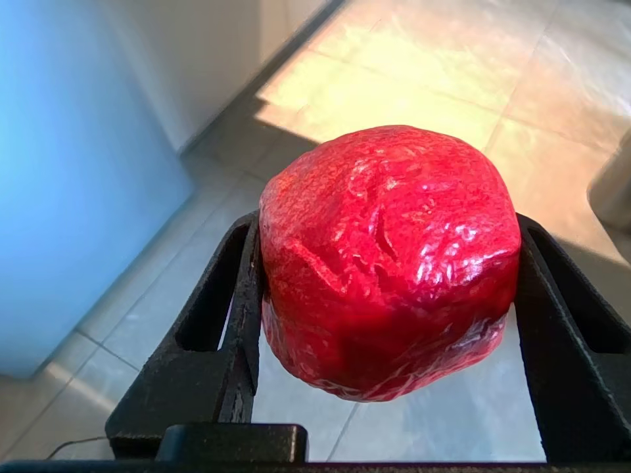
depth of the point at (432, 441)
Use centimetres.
91 centimeters

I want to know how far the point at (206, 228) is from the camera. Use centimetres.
123 centimeters

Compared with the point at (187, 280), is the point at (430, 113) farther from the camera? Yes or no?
Yes

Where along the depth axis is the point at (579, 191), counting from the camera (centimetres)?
121 centimeters

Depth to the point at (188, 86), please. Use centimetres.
119 centimeters

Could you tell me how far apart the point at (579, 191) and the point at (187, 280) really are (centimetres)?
114 centimeters

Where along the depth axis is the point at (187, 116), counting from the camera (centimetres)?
124 centimeters

